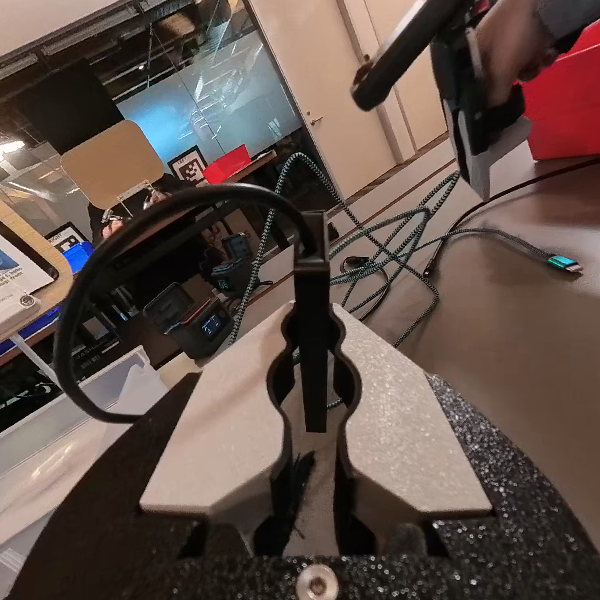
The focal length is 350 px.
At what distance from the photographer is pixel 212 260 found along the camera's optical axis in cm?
182.2

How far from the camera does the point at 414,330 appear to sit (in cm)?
28.6

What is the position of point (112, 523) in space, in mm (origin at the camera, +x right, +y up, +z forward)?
(-32, -39, 58)

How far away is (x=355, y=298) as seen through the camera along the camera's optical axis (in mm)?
393

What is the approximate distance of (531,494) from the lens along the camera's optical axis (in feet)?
0.20

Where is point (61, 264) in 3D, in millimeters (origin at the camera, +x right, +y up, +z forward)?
(-286, 37, 449)

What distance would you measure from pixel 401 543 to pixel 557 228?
1.132 feet

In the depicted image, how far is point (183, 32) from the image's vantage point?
364.6 cm

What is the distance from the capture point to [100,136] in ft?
4.98

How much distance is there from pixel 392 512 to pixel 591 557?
3.2 cm

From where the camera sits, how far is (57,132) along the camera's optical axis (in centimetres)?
144.8

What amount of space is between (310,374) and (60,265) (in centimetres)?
43.5

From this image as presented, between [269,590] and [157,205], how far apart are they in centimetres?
8.0

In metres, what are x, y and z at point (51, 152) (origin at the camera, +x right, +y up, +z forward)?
(-2.212, 1.272, 3.465)

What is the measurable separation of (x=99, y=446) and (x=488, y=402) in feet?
0.90

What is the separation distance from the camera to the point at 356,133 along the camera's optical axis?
4.41m

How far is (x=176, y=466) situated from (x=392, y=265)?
0.38 metres

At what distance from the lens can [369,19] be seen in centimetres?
420.8
